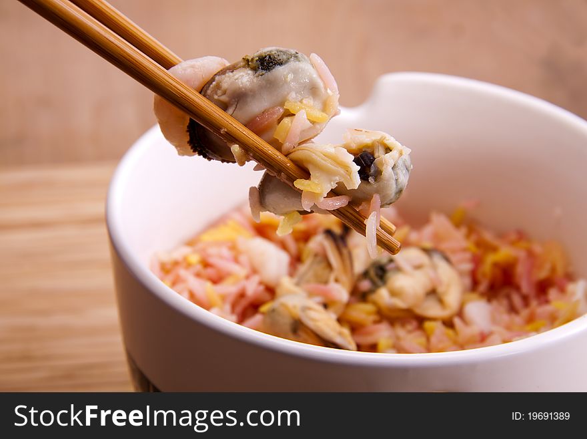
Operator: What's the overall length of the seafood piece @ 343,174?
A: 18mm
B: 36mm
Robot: B
